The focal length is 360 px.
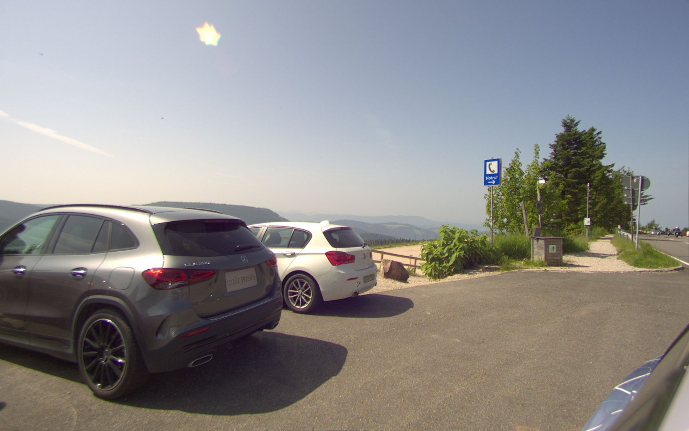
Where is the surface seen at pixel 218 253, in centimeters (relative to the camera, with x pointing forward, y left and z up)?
(334, 114, -37)

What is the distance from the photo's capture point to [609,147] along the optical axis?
4890cm

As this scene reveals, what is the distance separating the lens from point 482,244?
11.7m

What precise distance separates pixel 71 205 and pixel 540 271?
10.7 meters

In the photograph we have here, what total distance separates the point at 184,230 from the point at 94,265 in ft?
2.64

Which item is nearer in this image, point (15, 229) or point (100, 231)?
point (100, 231)

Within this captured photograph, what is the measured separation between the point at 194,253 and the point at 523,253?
43.2ft

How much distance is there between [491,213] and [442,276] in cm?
699

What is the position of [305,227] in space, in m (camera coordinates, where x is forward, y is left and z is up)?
(5.87, 0.57, -0.26)

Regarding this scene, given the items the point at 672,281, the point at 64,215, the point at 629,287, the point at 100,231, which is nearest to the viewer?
the point at 100,231

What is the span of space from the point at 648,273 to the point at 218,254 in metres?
11.5

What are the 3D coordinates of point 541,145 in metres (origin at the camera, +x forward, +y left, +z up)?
(16.19, -9.17, 2.87)

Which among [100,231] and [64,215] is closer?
[100,231]

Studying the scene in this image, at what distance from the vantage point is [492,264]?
11282mm

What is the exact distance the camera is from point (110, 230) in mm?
3300

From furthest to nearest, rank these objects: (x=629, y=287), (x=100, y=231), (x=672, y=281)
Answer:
(x=672, y=281) → (x=629, y=287) → (x=100, y=231)

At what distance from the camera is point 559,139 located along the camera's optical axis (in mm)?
35324

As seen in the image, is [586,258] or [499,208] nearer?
[586,258]

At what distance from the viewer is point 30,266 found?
3416mm

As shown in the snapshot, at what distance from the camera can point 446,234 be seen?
11.7 m

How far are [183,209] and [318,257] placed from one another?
2.34m

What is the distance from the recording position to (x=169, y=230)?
10.2 feet

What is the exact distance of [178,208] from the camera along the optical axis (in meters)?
3.76
